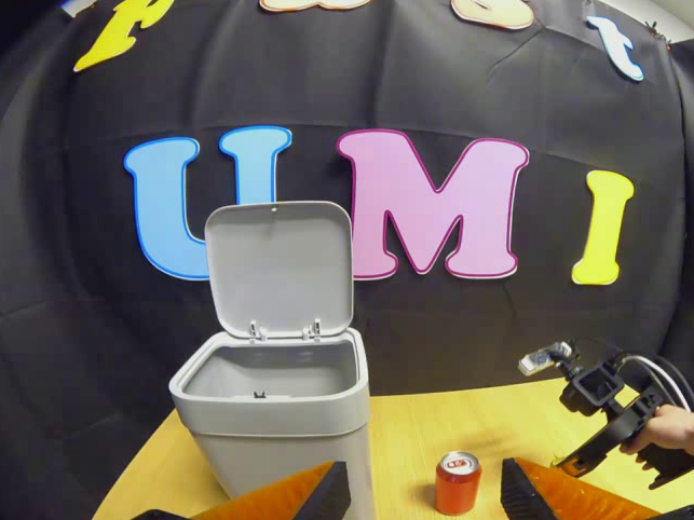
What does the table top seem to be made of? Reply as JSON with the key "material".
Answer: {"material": "wood"}
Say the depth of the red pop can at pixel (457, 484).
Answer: 0.331 m
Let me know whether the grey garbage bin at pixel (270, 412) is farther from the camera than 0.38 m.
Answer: no
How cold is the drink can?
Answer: The photo can't show the can's temperature.
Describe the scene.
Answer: A bin with its lid open and a small drink can stand on a table, in front of a dark cloth with big colourful letters on it. A gripper's orange fingers show at the bottom edge, and a hand holds a black device at the right.
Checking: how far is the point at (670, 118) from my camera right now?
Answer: 0.491 m
